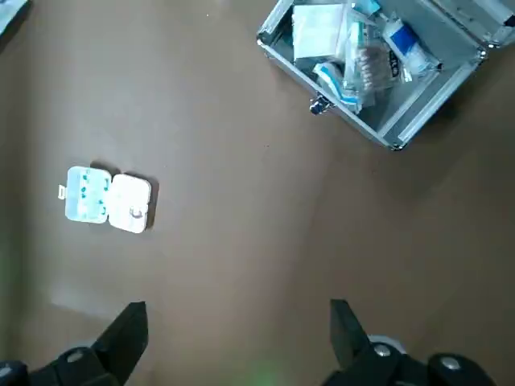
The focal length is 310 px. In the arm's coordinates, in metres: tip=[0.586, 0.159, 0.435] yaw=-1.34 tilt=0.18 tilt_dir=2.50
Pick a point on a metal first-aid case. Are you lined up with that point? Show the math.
Metal first-aid case: pixel (459, 30)
Going straight down, the gripper lands at: (286, 171)
Error right in the picture ~ 0.216 m
Error up in the picture ~ 0.196 m
Picture right, in the arm's axes = (cos(yaw), sin(yaw)) = (cos(-1.34), sin(-1.34)) = (0.229, -0.973)
Picture up, in the arm's axes = (-sin(yaw), cos(yaw)) = (0.973, 0.229)
Move = error right * picture right + error up * picture up = 0.216 * (0.229, -0.973) + 0.196 * (0.973, 0.229) = (0.240, -0.165) m
Target = tip + move = (0.586, 0.159) + (0.240, -0.165) = (0.826, -0.006) m
Length of the move = sqrt(0.240**2 + (-0.165)**2) = 0.291 m
Lined up (within 0.02 m)? 0.291 >= 0.02, so no
